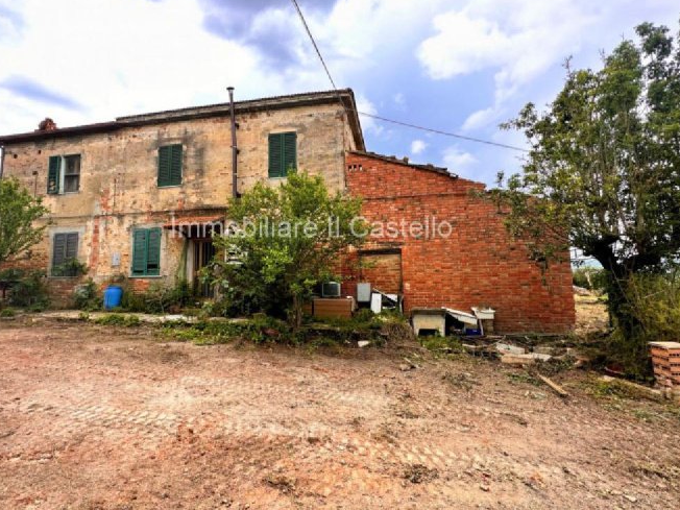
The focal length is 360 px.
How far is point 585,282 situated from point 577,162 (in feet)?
30.4

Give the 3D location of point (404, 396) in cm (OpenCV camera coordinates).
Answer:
(75, 170, 447)

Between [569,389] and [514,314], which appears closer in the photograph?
[569,389]

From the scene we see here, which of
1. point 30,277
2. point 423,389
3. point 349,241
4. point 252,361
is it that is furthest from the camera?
point 30,277

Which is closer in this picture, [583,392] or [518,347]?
[583,392]

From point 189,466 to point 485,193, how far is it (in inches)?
271

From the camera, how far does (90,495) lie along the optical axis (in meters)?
2.19

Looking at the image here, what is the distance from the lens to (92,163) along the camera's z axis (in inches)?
425

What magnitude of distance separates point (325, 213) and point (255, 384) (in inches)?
128

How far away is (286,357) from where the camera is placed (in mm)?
6037

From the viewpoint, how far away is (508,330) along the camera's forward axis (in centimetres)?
848

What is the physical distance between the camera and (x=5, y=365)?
478 cm

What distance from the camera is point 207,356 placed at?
5893mm

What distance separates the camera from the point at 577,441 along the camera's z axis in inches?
136

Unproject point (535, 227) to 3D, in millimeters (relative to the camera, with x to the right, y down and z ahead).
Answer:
(3434, -500, 6615)

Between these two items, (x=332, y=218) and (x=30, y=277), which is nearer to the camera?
(x=332, y=218)

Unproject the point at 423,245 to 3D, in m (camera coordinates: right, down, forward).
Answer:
(2.03, -0.25, 8.97)

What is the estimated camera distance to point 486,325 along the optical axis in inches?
325

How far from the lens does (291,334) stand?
696cm

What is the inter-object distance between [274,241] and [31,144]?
10926mm

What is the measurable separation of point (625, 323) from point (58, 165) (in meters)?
15.0

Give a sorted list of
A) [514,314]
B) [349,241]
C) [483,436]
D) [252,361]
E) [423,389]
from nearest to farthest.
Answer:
[483,436], [423,389], [252,361], [349,241], [514,314]

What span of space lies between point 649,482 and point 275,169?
9220mm
